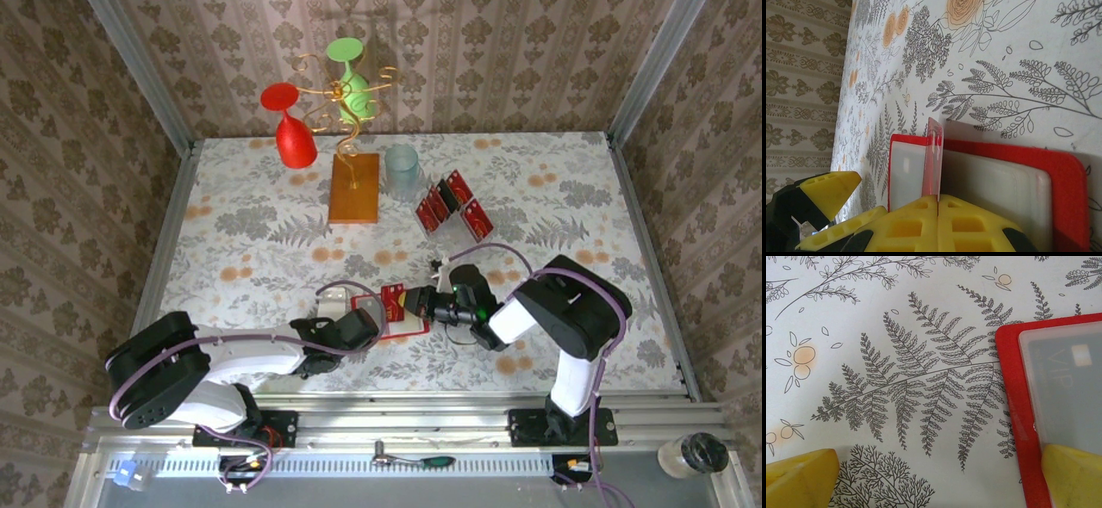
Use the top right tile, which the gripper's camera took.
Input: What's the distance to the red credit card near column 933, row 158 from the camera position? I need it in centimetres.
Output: Its depth is about 11 centimetres.
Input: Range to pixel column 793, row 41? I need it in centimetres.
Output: Its depth is about 56 centimetres.
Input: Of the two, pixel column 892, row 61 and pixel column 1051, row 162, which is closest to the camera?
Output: Pixel column 1051, row 162 is the nearer one.
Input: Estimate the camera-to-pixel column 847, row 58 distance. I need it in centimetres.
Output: It's 51 centimetres away.
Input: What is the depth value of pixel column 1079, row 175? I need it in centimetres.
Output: Close to 6 centimetres.
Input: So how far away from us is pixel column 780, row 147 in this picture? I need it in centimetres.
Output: I'd estimate 57 centimetres.
